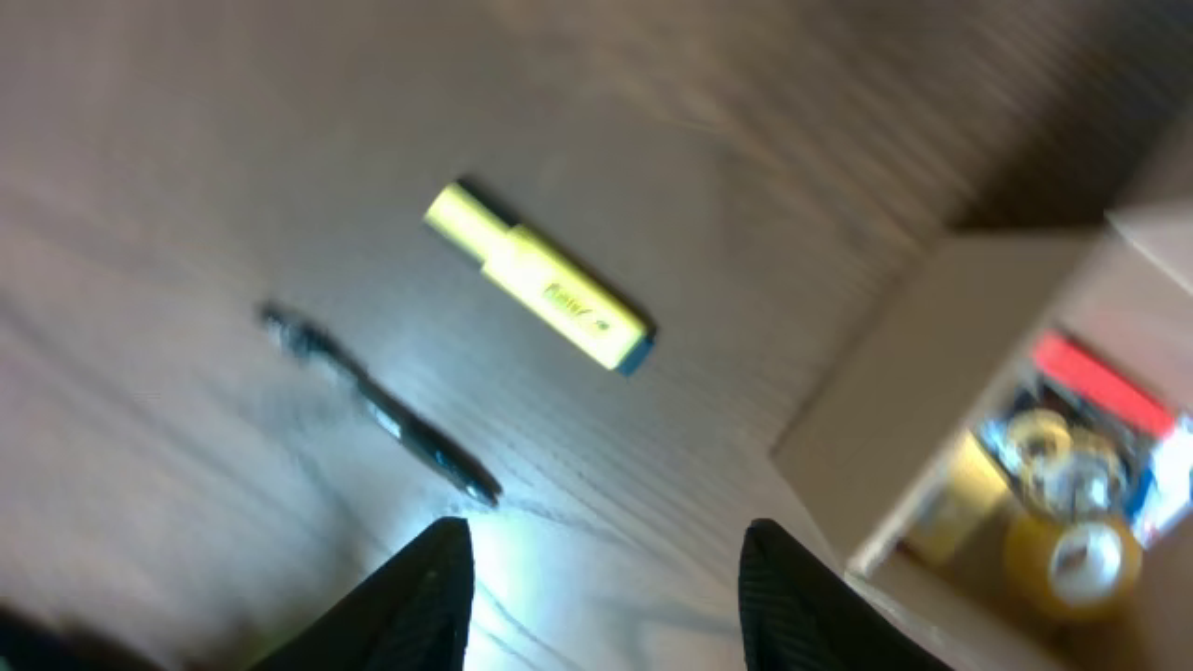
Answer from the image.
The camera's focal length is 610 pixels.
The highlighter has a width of 3 centimetres.
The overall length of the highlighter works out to 11 centimetres.
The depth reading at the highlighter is 27 centimetres.
